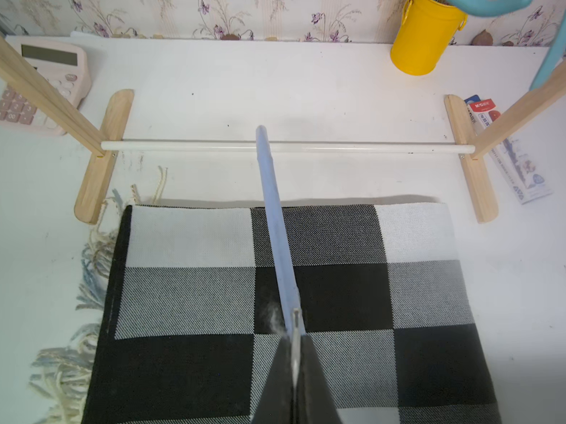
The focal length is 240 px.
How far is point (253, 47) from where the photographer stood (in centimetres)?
47.0

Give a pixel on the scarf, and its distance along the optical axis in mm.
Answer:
(187, 295), 305 mm

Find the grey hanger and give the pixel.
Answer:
(273, 220)

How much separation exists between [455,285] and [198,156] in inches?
16.03

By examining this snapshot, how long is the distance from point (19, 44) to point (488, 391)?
0.82m

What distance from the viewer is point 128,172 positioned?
386mm

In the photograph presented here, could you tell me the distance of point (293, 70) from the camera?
450 millimetres

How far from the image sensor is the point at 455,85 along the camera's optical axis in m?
0.43

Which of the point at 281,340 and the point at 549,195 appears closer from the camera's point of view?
the point at 281,340

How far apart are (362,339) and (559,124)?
1.667 feet

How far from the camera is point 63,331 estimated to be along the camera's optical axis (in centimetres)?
31.7

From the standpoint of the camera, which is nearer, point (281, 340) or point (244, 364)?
point (281, 340)

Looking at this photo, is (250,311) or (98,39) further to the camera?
(98,39)

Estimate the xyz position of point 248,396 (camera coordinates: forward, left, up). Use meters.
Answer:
(0.269, 0.036, -0.188)

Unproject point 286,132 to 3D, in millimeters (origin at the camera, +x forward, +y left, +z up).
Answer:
(406, -6, 126)

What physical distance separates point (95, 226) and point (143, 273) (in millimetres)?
114

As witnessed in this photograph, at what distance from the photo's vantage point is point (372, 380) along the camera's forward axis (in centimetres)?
27.2

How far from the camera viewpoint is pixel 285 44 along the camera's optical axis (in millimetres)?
474

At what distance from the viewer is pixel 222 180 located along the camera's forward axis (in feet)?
1.24
